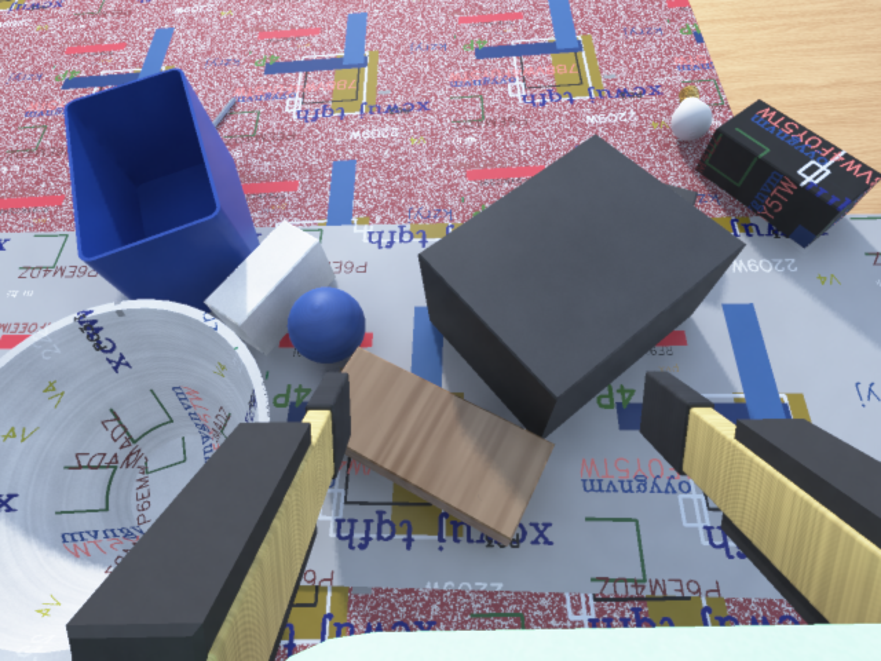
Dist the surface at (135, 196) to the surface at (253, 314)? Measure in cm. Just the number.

15.7

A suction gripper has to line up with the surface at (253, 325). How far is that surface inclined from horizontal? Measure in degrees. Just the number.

90

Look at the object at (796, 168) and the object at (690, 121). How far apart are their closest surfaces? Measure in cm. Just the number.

1.3

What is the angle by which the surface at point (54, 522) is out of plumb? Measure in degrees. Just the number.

31

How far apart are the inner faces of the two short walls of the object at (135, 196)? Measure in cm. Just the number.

11.7

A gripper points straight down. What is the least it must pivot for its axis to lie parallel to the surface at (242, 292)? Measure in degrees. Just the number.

90

